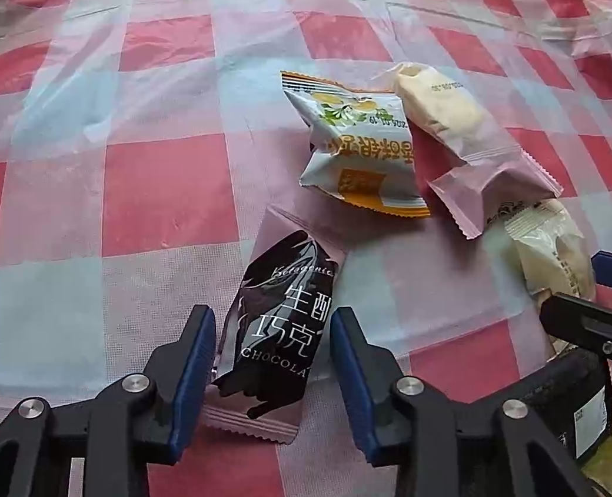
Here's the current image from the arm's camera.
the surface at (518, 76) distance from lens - 9.5 inches
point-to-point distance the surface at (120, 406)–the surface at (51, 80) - 7.4 inches
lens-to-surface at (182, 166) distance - 5.8 inches
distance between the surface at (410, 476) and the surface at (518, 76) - 12.0 inches
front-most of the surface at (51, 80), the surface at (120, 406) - The surface at (120, 406)
